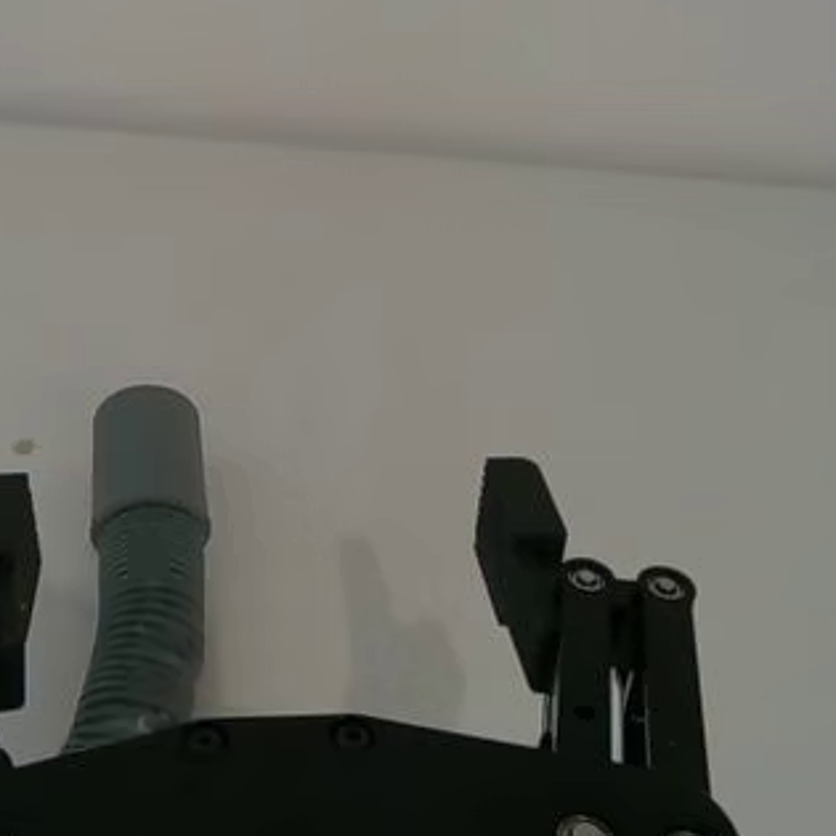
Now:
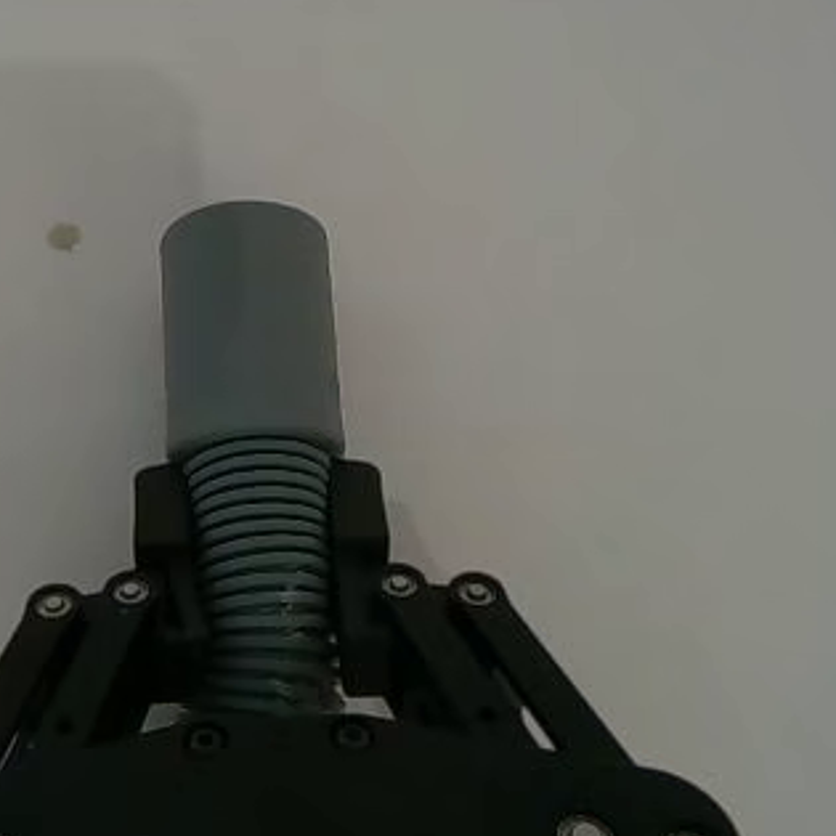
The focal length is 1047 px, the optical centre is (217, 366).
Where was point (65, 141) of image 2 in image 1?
[12, 393]
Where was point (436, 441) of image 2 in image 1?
[261, 526]
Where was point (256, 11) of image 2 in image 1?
[126, 309]
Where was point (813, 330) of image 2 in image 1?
[498, 430]
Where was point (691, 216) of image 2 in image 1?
[410, 379]
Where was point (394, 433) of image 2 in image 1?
[233, 525]
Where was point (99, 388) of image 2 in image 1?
[42, 524]
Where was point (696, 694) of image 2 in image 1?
[453, 651]
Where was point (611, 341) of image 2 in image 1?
[368, 455]
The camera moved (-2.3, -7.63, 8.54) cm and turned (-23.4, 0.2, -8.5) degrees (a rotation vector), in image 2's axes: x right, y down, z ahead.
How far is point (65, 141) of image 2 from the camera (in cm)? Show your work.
Match in image 1: (12, 393)
Lens distortion: small
With the camera's turn undone = (12, 393) rotated by (23.4, -0.2, 8.5) degrees = (23, -89)
Disparity in y = -89 - 141 = -230 px
Pixels from centre = -89 - 366 = -455 px
Depth = (focal length · move down - pixels from centre · move ahead) / disparity = (1047 · (-7.63) - (-455) · 8.54) / (-230) = (-7988.61 - (-3885.7)) / (-230) = -4102.91 / (-230) = 17.8 cm
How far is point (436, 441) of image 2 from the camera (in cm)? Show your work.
Match in image 1: (261, 526)
Lens distortion: small
With the camera's turn undone = (261, 526) rotated by (23.4, -0.2, 8.5) degrees = (266, 97)
Disparity in y = 97 - 441 = -344 px
Pixels from centre = 97 - 366 = -269 px
Depth = (focal length · move down - pixels from centre · move ahead) / disparity = (1047 · (-7.63) - (-269) · 8.54) / (-344) = (-7988.61 - (-2297.26)) / (-344) = -5691.35 / (-344) = 16.5 cm
